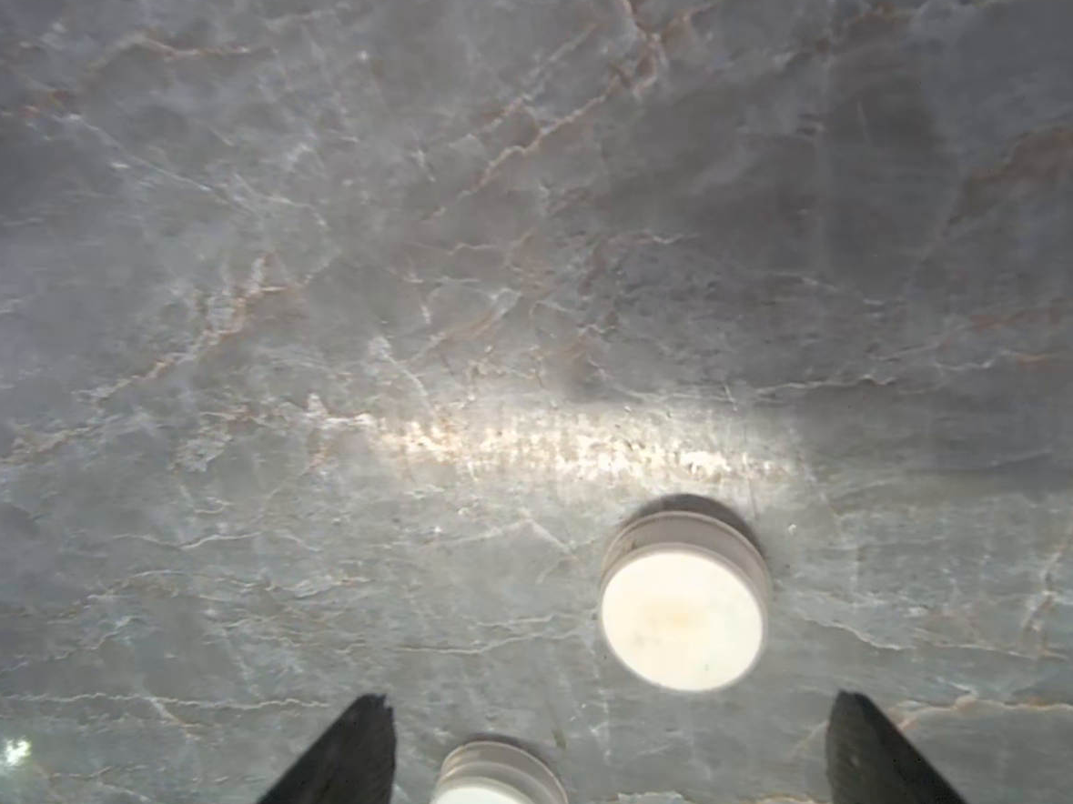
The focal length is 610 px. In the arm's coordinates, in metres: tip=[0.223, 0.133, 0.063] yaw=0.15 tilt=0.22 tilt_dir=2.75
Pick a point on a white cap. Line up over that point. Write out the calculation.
White cap: pixel (688, 577)
Going straight down, the gripper lands at: (647, 563)
Offset right in the picture ≈ 0.010 m
Offset up in the picture ≈ -0.002 m
Picture right, in the arm's axes = (cos(yaw), sin(yaw)) = (cos(0.15), sin(0.15)) = (0.989, 0.149)
Picture up, in the arm's axes = (-sin(yaw), cos(yaw)) = (-0.149, 0.989)
Move = offset right × picture right + offset up × picture up = 0.010 × (0.989, 0.149) + (-0.002) × (-0.149, 0.989) = (0.010, 0.000) m
Target = tip + move = (0.223, 0.133) + (0.010, 0.000) = (0.233, 0.133) m
Length of the move = √(0.010² + 0.000²) = 0.010 m
Already lined up (within 0.02 m)? 0.010 < 0.02, so yes
